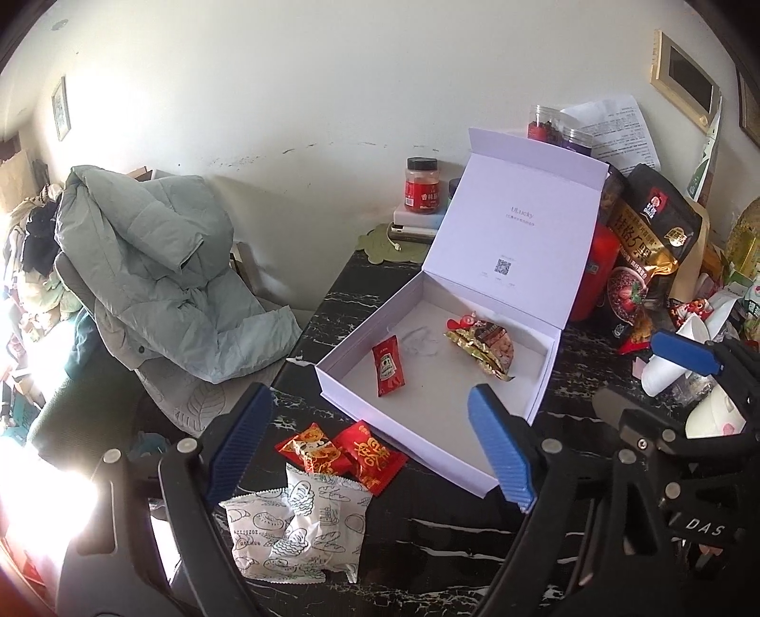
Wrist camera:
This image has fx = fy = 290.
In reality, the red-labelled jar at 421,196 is 6 cm wide.
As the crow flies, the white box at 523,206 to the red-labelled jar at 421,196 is 22 cm.
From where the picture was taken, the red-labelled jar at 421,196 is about 53 cm away.
